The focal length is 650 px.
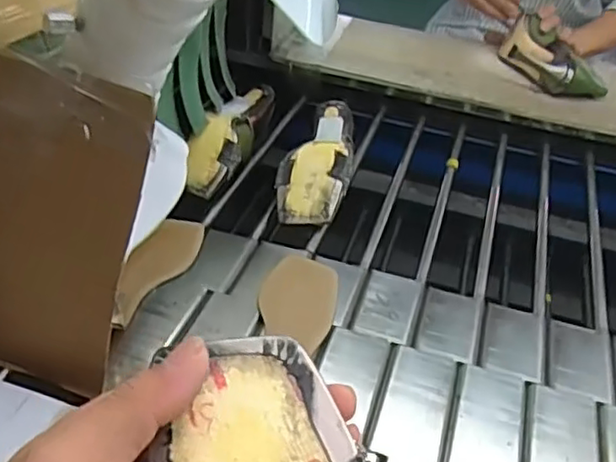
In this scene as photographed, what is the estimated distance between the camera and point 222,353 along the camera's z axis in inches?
9.88

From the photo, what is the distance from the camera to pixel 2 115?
0.414 metres

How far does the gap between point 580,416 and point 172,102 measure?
1.768ft

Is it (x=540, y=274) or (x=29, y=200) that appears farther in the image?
(x=540, y=274)

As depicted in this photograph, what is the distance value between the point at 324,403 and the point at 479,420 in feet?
1.175

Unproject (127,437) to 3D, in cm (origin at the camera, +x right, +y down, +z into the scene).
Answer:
(-6.0, 6.8, 21.4)

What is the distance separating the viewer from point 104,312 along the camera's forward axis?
17.68 inches

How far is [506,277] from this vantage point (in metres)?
1.048

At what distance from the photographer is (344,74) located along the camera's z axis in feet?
3.311

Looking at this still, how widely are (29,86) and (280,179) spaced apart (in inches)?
15.27

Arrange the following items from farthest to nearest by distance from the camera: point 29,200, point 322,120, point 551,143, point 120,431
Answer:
point 551,143 → point 322,120 → point 29,200 → point 120,431

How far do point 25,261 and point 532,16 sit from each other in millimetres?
928

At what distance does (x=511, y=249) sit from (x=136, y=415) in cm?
97.0

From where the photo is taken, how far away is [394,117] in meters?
1.028

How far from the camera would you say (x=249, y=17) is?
1.038 metres

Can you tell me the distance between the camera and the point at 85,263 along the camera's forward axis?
1.431 feet

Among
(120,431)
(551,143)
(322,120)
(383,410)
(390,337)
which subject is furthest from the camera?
(551,143)

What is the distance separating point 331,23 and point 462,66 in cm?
29.8

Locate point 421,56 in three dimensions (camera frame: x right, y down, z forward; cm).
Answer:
(19.3, -29.6, 109.6)

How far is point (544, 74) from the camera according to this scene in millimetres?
1001

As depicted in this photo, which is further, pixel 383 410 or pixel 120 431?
pixel 383 410

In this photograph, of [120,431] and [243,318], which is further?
[243,318]

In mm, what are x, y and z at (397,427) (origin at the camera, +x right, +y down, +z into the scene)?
(76, 167, 547)
